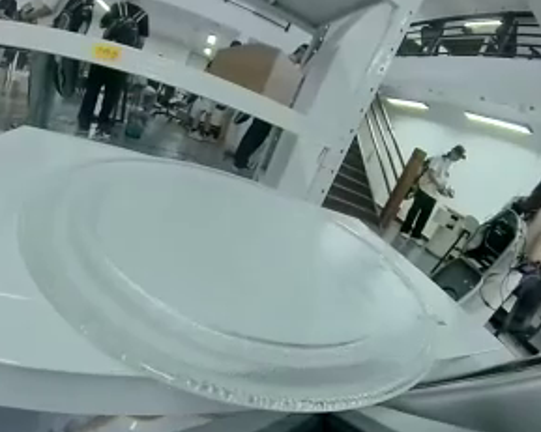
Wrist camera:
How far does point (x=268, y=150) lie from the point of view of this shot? About 1205 mm
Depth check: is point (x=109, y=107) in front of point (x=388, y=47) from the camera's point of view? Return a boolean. False
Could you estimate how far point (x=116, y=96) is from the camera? About 2791 mm
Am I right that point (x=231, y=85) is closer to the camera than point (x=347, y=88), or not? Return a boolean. True
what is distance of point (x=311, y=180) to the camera About 775 mm
